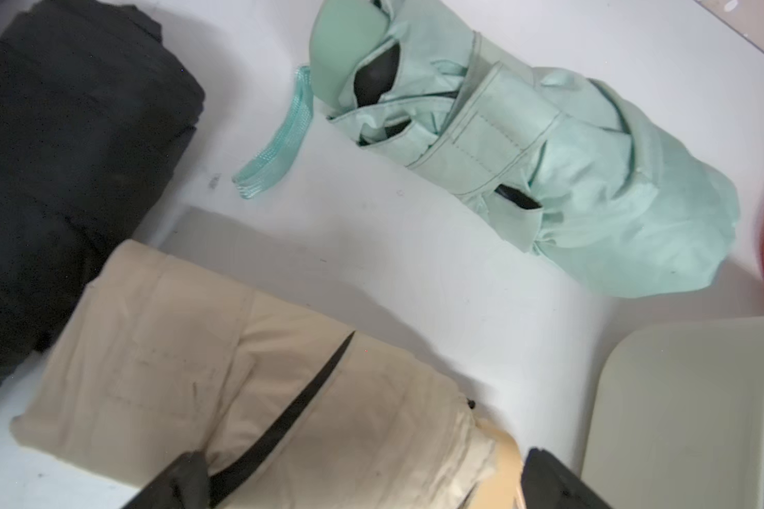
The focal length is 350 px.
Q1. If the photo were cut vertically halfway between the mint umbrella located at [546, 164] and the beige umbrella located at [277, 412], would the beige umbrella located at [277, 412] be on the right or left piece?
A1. left

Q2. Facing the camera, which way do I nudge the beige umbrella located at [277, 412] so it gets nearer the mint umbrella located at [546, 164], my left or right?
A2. left

